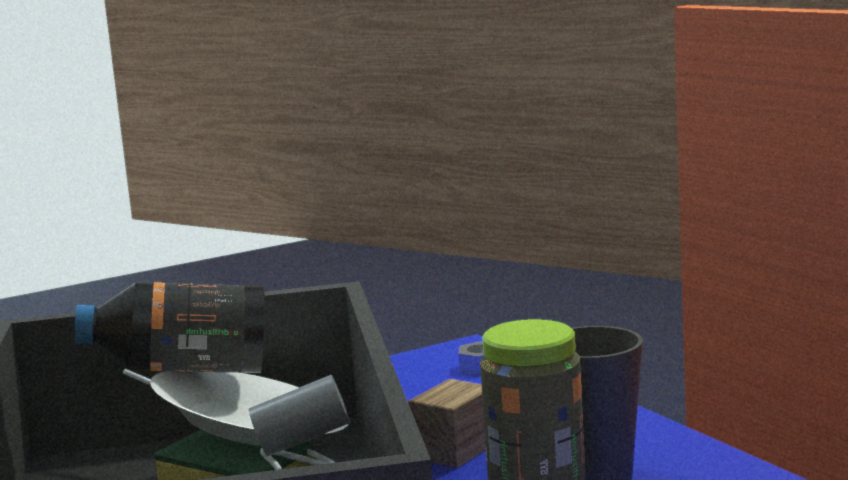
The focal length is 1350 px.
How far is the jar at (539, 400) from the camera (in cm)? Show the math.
Real size ≈ 6.7 cm
Endpoints: (483, 403), (581, 398)
Size in the image = √((581 − 483)² + (403 − 398)²) = 98 px
Distance from the camera = focal length × real size / size in the image = 1350 × 6.7 / 98 = 92.3 cm
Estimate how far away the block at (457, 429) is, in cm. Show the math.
Real size ≈ 6.6 cm
Endpoints: (440, 383), (469, 459)
Size in the image = √((469 − 440)² + (459 − 383)²) = 81 px
Distance from the camera = focal length × real size / size in the image = 1350 × 6.6 / 81 = 110.0 cm
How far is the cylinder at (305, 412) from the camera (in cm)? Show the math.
Real size ≈ 6.2 cm
Endpoints: (256, 433), (341, 398)
Size in the image = √((341 − 256)² + (433 − 398)²) = 92 px
Distance from the camera = focal length × real size / size in the image = 1350 × 6.2 / 92 = 91.0 cm
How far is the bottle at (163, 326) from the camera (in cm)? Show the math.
Real size ≈ 14.1 cm
Endpoints: (75, 324), (263, 329)
Size in the image = √((263 − 75)² + (329 − 324)²) = 188 px
Distance from the camera = focal length × real size / size in the image = 1350 × 14.1 / 188 = 101.2 cm
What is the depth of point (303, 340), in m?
1.140
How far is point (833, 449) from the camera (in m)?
1.349
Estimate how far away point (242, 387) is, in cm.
107.6
